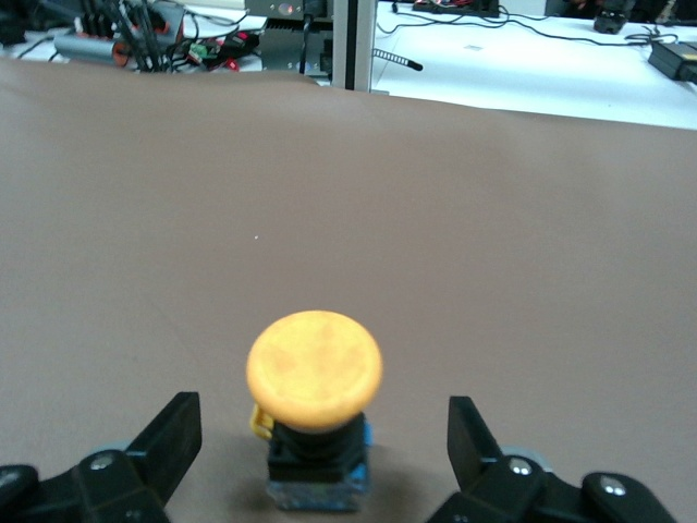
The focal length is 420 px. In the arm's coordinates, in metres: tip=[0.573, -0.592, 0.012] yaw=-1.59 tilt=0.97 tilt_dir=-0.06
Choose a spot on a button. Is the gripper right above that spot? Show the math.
Button: at (315, 367)
Where the gripper would land: (325, 425)
Gap right in the image ~ -0.002 m
Gap up in the image ~ -0.019 m, ignoring height (the point only appears above the landing spot because of the viewpoint)
Image right, in the arm's axes = (cos(yaw), sin(yaw)) = (cos(-1.59), sin(-1.59)) = (-0.019, -1.000)
Image up, in the arm's axes = (-sin(yaw), cos(yaw)) = (1.000, -0.019)
Move = gap right * image right + gap up * image up = -0.002 * (-0.019, -1.000) + (-0.019) * (1.000, -0.019) = (-0.019, 0.002) m
Goal = tip + move = (0.573, -0.592) + (-0.019, 0.002) = (0.554, -0.590) m
Length of the move = sqrt((-0.019)**2 + 0.002**2) = 0.019 m
Lined up (within 0.02 m)? 0.019 < 0.02, so yes
